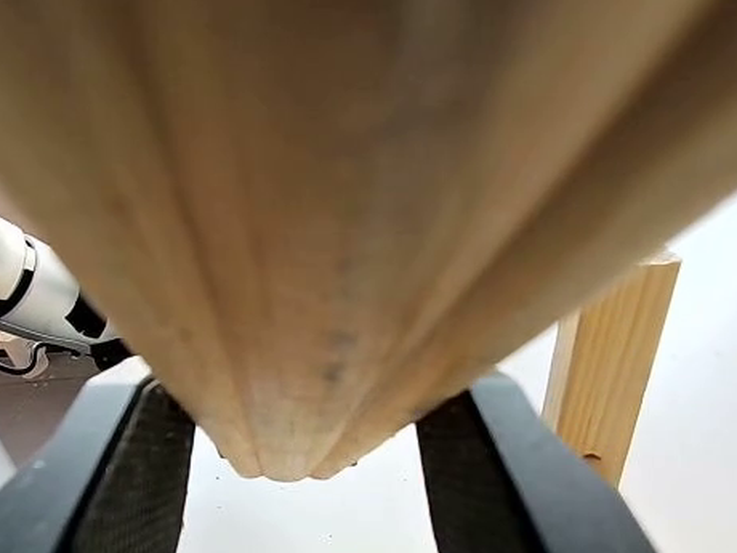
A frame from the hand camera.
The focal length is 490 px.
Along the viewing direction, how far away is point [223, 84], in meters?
0.038 meters or so.
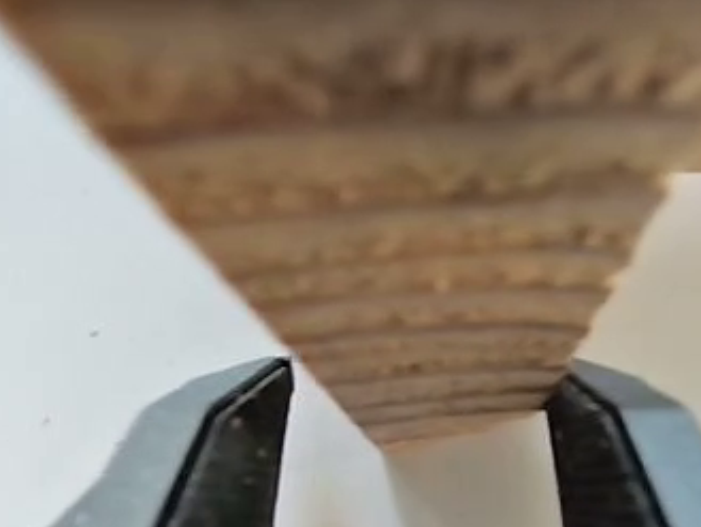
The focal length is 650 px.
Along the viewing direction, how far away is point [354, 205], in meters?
0.053 meters or so.
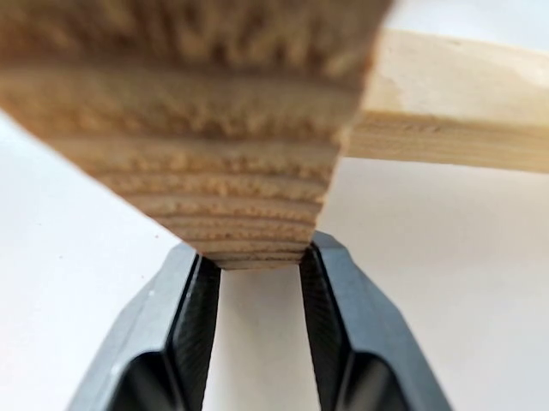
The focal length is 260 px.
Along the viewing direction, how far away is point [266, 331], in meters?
0.085 meters or so.
